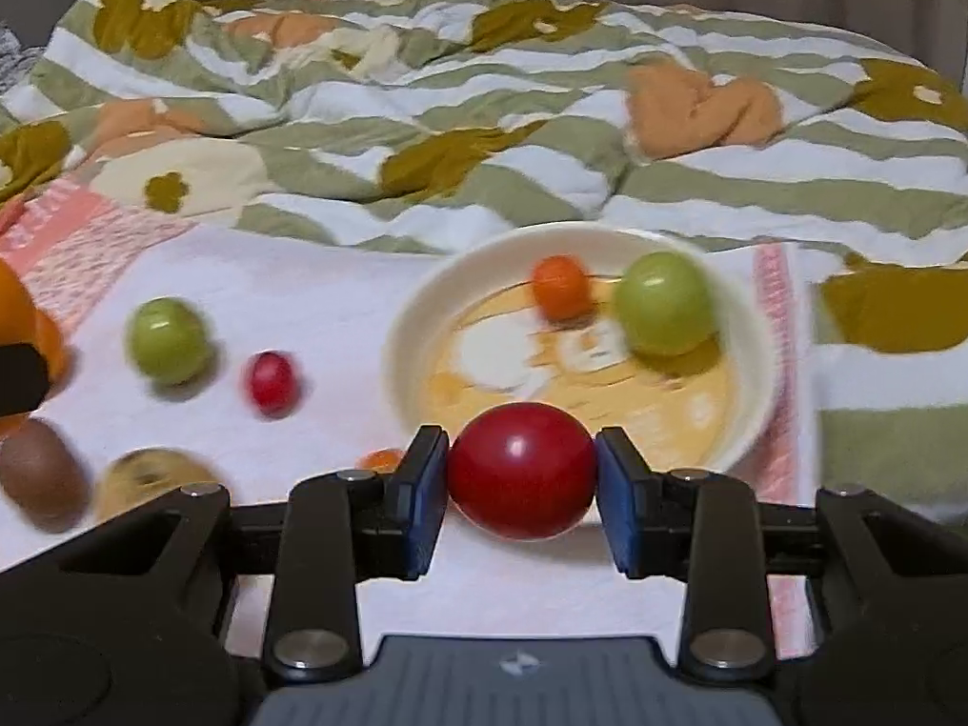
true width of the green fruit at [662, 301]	49 mm
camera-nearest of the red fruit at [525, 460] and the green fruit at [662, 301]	the red fruit
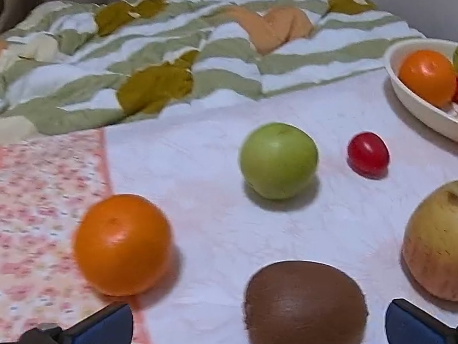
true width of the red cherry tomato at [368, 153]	32 mm
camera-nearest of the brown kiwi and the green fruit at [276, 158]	the brown kiwi
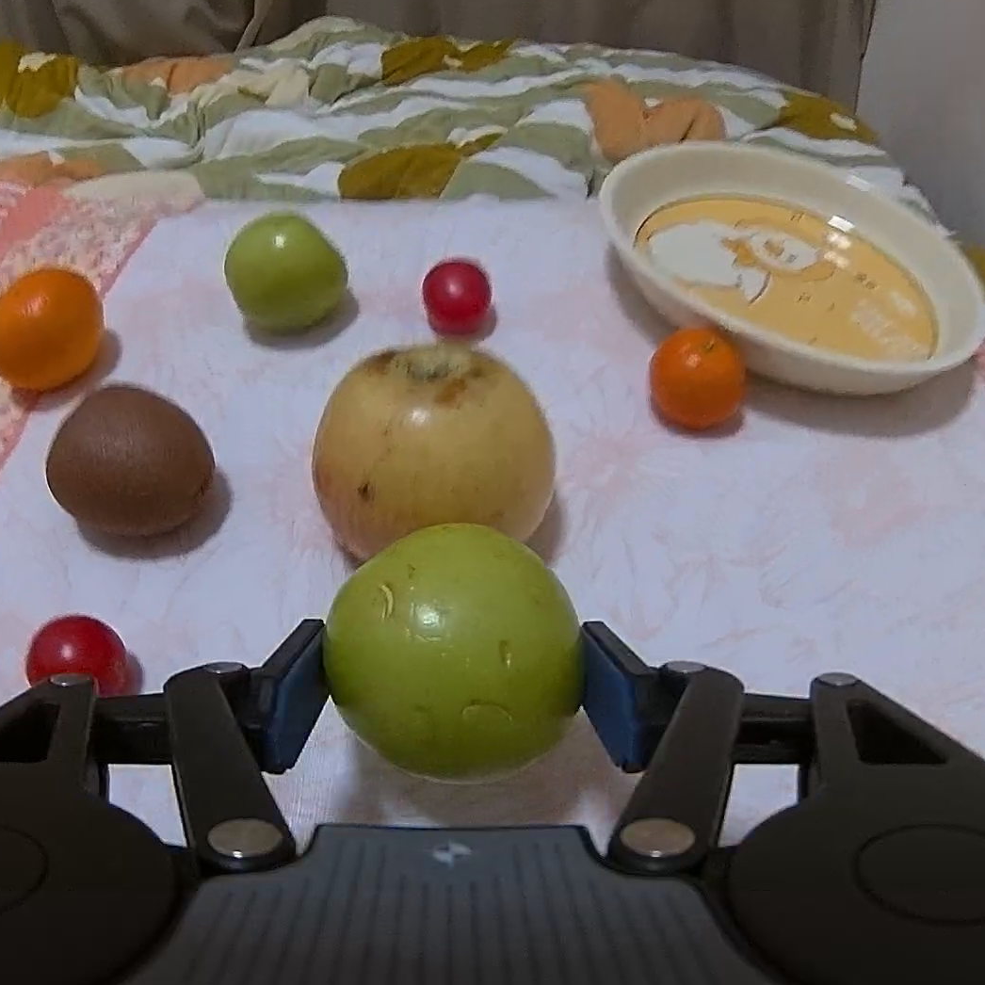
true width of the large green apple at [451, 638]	46 mm
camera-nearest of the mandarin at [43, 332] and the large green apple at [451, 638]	the large green apple
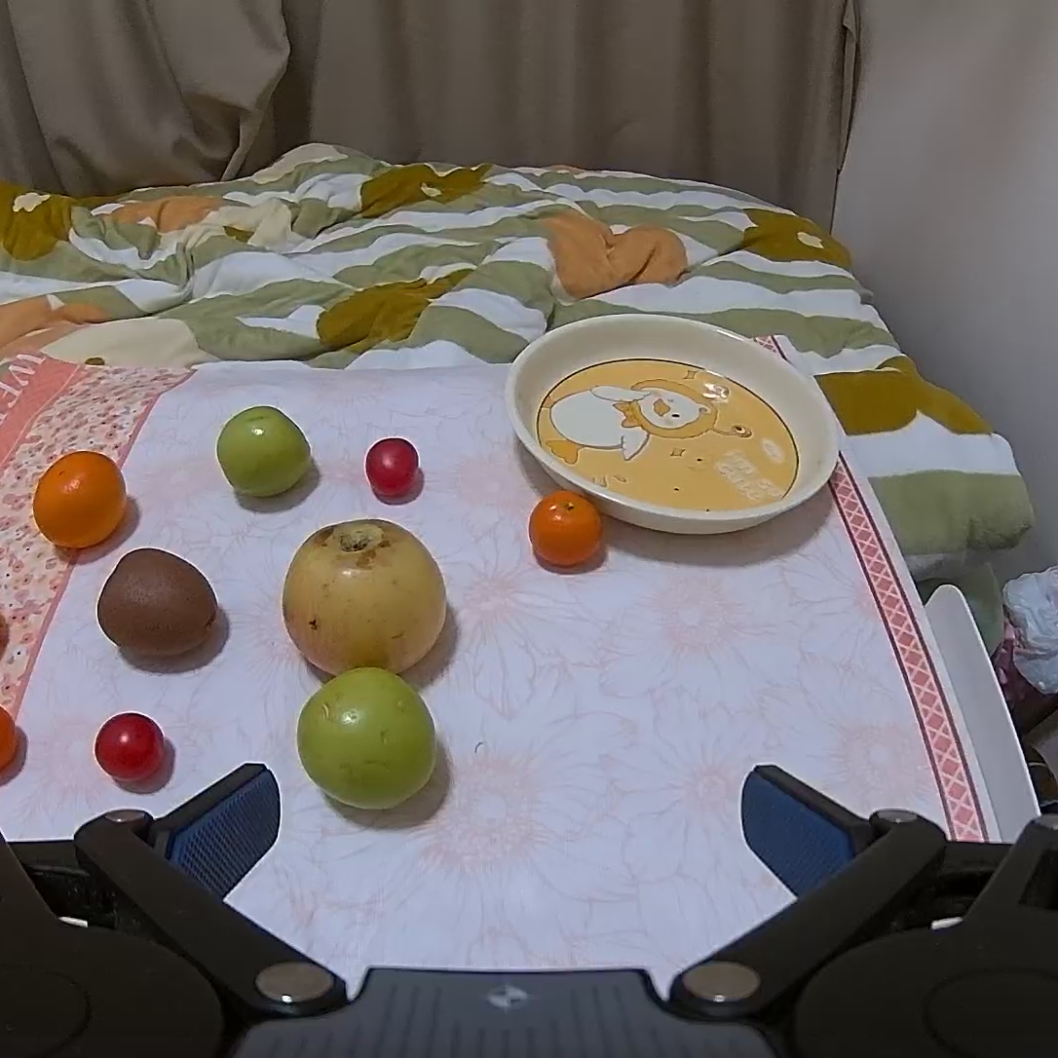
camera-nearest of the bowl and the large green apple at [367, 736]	the large green apple
